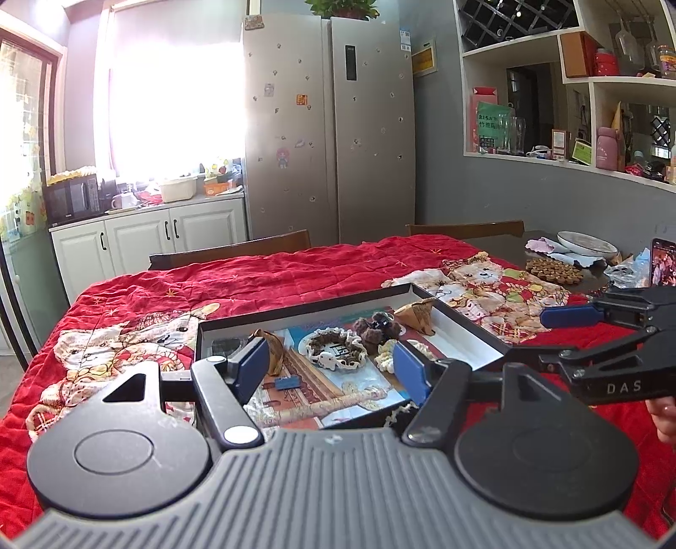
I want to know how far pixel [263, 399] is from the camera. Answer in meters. 0.295 m
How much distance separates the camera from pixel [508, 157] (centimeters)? 109.7 cm
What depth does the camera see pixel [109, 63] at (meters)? 1.521 m
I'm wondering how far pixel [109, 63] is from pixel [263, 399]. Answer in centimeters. 264.2 cm
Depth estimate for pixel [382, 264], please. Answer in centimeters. 65.5 cm
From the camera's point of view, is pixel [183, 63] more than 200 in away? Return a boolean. false
